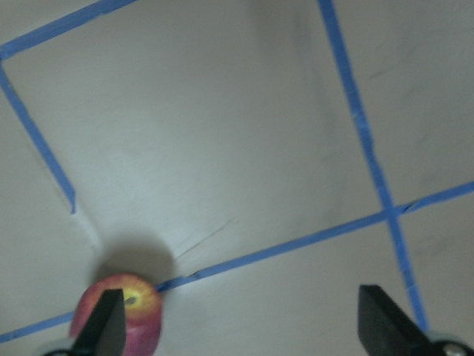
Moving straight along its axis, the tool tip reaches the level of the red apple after 14.9 centimetres.
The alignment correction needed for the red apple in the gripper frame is 6.8 centimetres left and 7.9 centimetres down.
